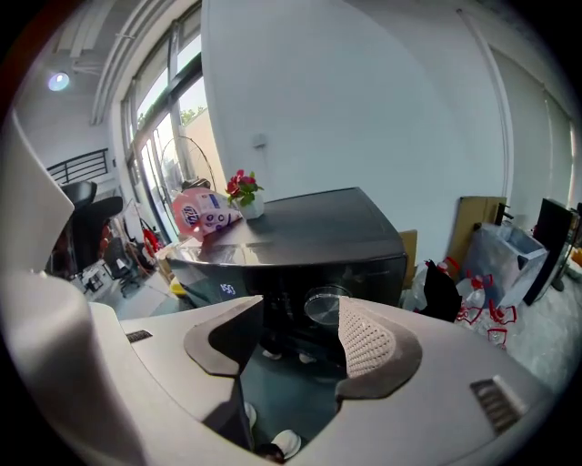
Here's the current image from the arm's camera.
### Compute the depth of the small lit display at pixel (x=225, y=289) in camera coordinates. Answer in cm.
22.9cm.

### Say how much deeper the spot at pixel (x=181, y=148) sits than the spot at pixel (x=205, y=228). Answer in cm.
95.6cm.

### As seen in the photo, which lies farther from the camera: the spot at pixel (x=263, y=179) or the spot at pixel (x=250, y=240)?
The spot at pixel (x=263, y=179).

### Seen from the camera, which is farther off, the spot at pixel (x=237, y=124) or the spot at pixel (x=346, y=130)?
The spot at pixel (x=237, y=124).

